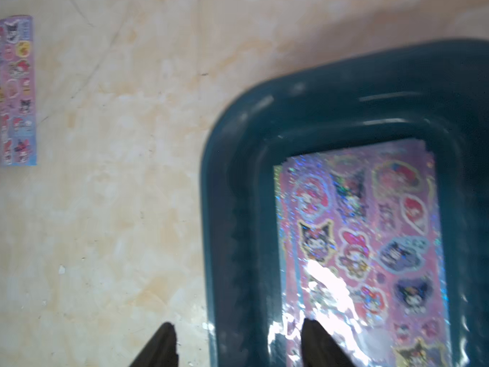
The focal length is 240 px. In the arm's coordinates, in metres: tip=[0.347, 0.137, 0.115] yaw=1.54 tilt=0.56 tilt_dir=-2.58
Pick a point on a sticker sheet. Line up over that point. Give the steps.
Sticker sheet: pixel (361, 256)
Spot straight below the gripper: (283, 265)
Error right in the picture ≈ 0.055 m
Error up in the picture ≈ 0.014 m
Picture right, in the arm's axes = (cos(yaw), sin(yaw)) = (cos(1.54), sin(1.54)) = (0.031, 1.000)
Picture up, in the arm's axes = (-sin(yaw), cos(yaw)) = (-1.000, 0.031)
Move = error right × picture right + error up × picture up = 0.055 × (0.031, 1.000) + 0.014 × (-1.000, 0.031) = (-0.012, 0.055) m
Goal = tip + move = (0.347, 0.137) + (-0.012, 0.055) = (0.335, 0.192) m
Distance to move = √((-0.012)² + 0.055²) = 0.056 m
Lined up before moving (within 0.02 m)? 0.056 ≥ 0.02, so no
